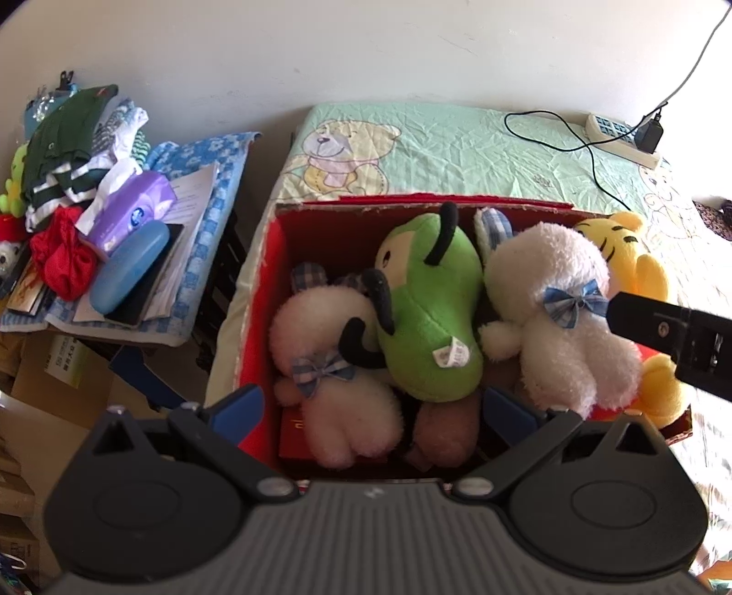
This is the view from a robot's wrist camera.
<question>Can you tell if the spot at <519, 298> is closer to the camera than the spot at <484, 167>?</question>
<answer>Yes.</answer>
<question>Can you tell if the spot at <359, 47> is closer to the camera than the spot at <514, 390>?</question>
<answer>No.</answer>
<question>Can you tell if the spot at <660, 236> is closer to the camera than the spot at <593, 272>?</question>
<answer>No.</answer>
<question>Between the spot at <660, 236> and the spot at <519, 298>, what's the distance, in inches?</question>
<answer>17.4</answer>
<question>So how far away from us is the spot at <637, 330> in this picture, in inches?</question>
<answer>4.3</answer>
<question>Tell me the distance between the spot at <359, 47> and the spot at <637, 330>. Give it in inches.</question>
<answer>23.6</answer>
